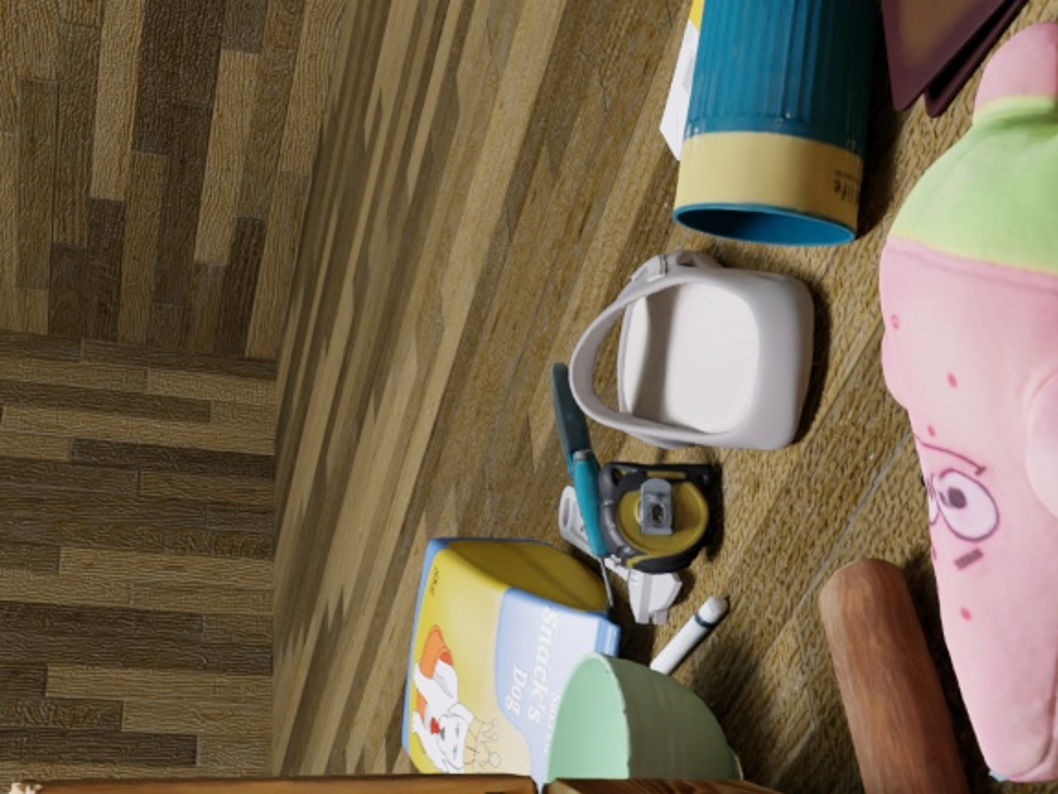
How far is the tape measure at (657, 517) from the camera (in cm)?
89.8
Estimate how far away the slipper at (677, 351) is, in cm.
89.2
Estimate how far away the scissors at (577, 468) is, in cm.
96.2
